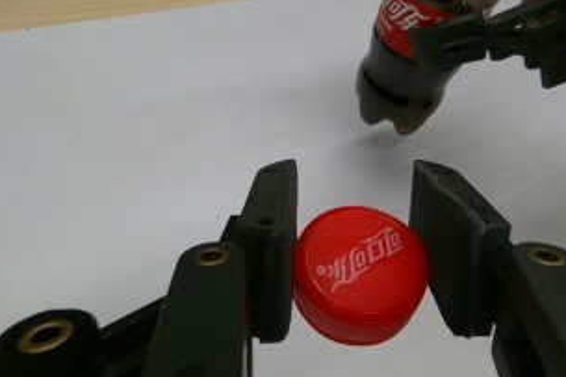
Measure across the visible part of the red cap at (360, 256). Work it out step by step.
Actual size ≈ 3.1 cm
Edge pixels: (360, 208), (360, 344)
Size in pixels = 344 - 208 = 136 px
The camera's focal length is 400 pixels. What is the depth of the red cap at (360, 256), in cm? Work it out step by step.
Depth = focal length * actual size / size in pixels = 400 * 3.1 / 136 = 9.1 cm
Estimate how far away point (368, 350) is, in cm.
24.3
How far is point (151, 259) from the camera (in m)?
0.244
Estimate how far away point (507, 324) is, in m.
0.076
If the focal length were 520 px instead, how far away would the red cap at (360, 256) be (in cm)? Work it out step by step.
Depth = focal length * actual size / size in pixels = 520 * 3.1 / 136 = 11.9 cm
